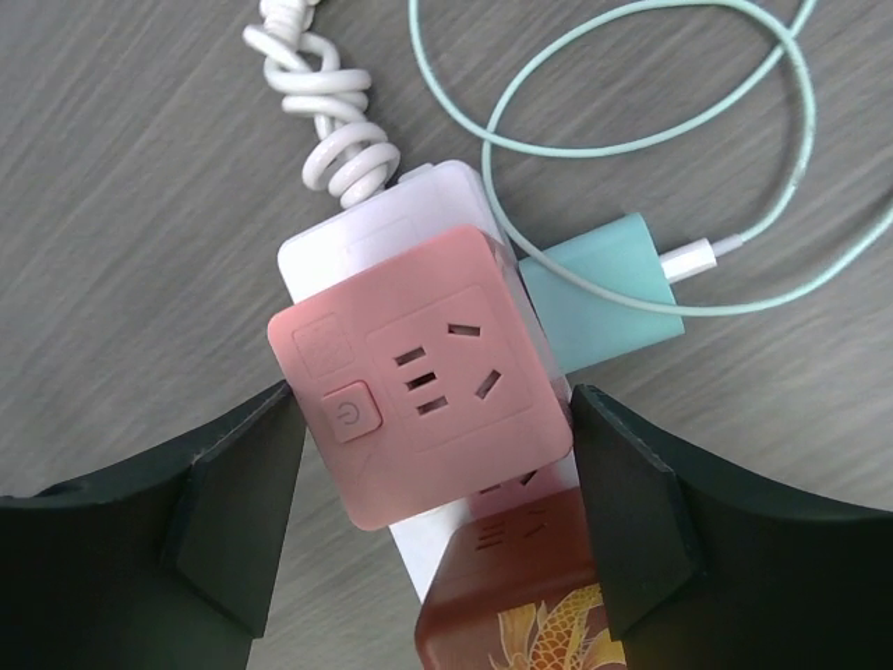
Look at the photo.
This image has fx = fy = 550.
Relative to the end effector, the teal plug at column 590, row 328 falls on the right.
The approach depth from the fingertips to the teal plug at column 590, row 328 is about 1.5 inches.
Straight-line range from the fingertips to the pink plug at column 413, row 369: 1.0 inches.
